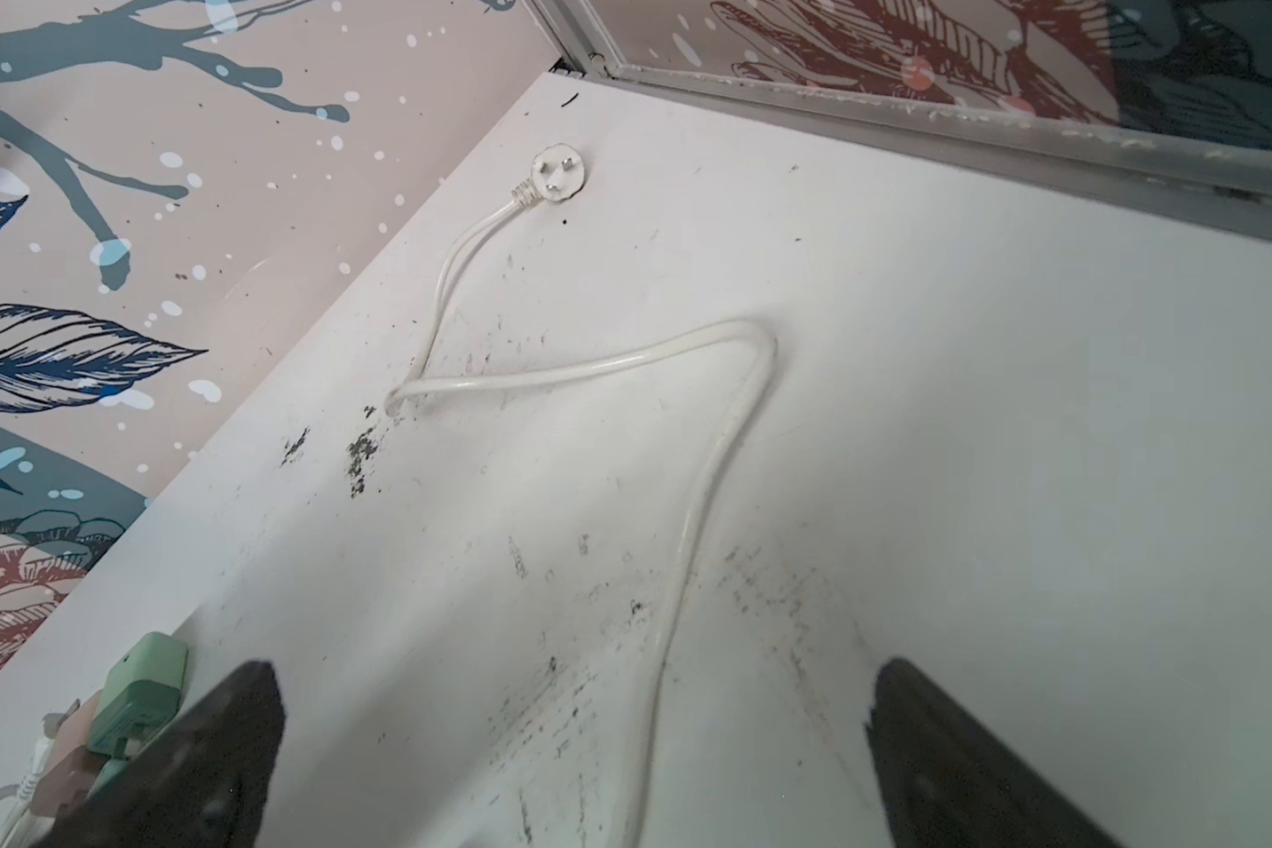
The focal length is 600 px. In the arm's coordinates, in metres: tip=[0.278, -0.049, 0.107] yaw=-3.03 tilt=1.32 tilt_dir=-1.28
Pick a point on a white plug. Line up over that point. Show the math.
White plug: at (558, 175)
Going straight down, the gripper lands at: (797, 797)
Gap right in the picture ≈ -0.056 m
Gap up in the picture ≈ 0.306 m
Picture right, in the arm's axes = (cos(yaw), sin(yaw)) = (cos(-3.03), sin(-3.03)) = (-0.994, -0.111)
Picture up, in the arm's axes = (-sin(yaw), cos(yaw)) = (0.111, -0.994)
Move = gap right · picture right + gap up · picture up = -0.056 · (-0.994, -0.111) + 0.306 · (0.111, -0.994) = (0.090, -0.298) m
Goal = tip + move = (0.278, -0.049) + (0.090, -0.298) = (0.368, -0.347) m
Distance to move = √(0.090² + (-0.298)²) = 0.311 m
Lined up before the move (within 0.02 m)? 0.311 ≥ 0.02, so no
